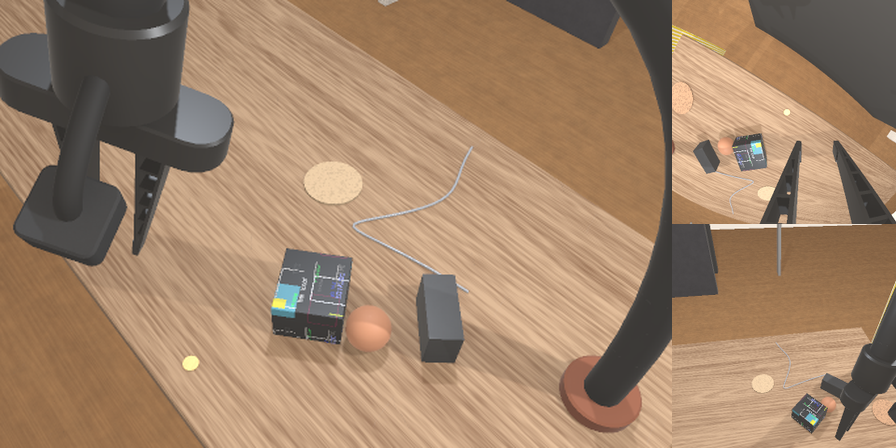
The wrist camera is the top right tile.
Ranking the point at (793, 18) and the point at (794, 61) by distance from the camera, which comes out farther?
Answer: point at (794, 61)
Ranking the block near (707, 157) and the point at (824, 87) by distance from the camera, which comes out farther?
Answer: point at (824, 87)
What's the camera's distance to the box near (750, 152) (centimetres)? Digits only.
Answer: 38.4
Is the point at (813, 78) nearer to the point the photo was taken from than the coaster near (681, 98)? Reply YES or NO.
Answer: NO
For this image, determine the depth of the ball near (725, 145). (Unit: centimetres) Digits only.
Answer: 38.1
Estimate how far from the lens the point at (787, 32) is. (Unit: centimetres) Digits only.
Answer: 76.5
